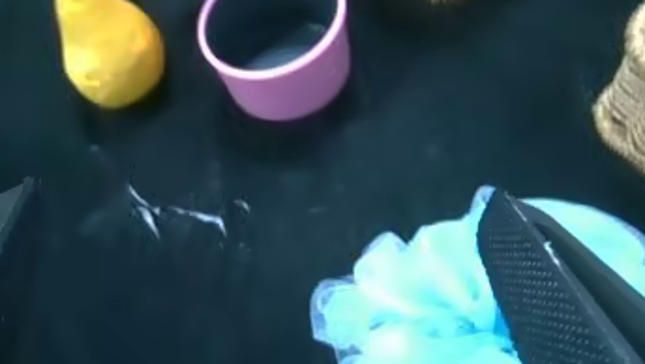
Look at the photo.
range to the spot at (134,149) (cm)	40.7
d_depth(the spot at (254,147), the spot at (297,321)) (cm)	5.5
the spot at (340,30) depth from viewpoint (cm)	35.7
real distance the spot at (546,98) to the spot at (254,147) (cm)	17.0
